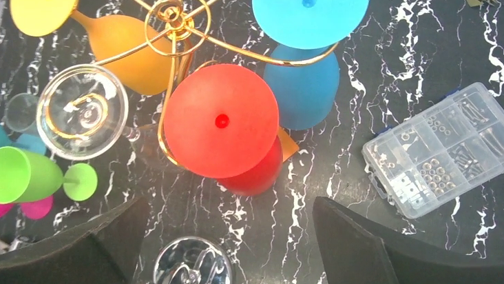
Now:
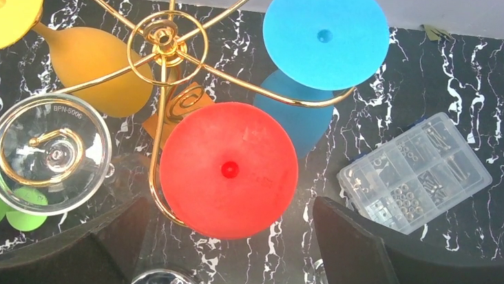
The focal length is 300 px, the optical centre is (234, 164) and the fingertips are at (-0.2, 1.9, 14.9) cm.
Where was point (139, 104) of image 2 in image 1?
[164, 81]
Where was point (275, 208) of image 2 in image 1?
[259, 152]
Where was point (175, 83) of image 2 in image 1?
[183, 54]
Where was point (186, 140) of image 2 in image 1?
[185, 98]
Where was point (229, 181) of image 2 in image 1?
[221, 130]
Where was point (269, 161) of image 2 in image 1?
[254, 113]
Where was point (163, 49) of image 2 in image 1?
[173, 25]
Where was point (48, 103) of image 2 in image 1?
[80, 73]
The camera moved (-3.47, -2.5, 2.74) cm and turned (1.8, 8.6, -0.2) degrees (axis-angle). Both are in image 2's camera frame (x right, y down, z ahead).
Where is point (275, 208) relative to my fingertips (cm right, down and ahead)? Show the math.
In image 1: (259, 152)
Lens distortion: small
Without the rotation = (259, 152) rotated by (-1.8, -8.6, 0.2) degrees = (214, 161)
Shift in x = 214 - 275 = -61 px
Pixels from centre = 214 - 234 = -20 px
Depth = (focal length × move right - pixels from centre × move ahead) / shift = (300 × (-3.47) - (-20) × 2.74) / (-61) = (-1041 - (-54.8)) / (-61) = -986.2 / (-61) = 16.2 cm
Right of the camera = (x - centre x) × depth / focal length = (275 - 234) × 16.2 / 300 = 2.2 cm
Down from the camera = (y - centre y) × depth / focal length = (208 - 164) × 16.2 / 300 = 2.4 cm
Offset = (right, down, depth) - fingertips = (2.2, 2.4, 16.2) - (-0.2, 1.9, 14.9) = (2.4, 0.5, 1.3) cm
Between the fingers? maybe
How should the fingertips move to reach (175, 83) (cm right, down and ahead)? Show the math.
In image 1: (183, 54)
Lens distortion: small
Without the rotation = (183, 54) rotated by (-1.8, -8.6, 0.2) degrees = (136, 60)
Shift in x = 136 - 175 = -39 px
Pixels from centre = 136 - 234 = -98 px
Depth = (focal length × move right - pixels from centre × move ahead) / shift = (300 × (-3.47) - (-98) × 2.74) / (-39) = (-1041 - (-268.52)) / (-39) = -772.48 / (-39) = 19.8 cm
Right of the camera = (x - centre x) × depth / focal length = (175 - 234) × 19.8 / 300 = -3.9 cm
Down from the camera = (y - centre y) × depth / focal length = (83 - 164) × 19.8 / 300 = -5.3 cm
Offset = (right, down, depth) - fingertips = (-3.9, -5.3, 19.8) - (-0.2, 1.9, 14.9) = (-3.7, -7.2, 4.9) cm
Between the fingers? no
